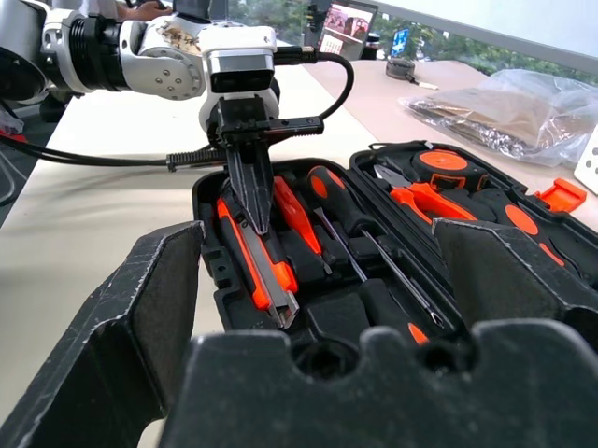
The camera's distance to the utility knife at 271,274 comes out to twenty-four centimetres.
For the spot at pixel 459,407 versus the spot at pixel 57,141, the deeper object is the spot at pixel 57,141.
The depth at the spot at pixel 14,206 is thirty-one centimetres.
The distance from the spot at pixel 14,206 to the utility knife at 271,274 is twenty-four centimetres.
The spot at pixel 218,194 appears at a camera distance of thirty-one centimetres.
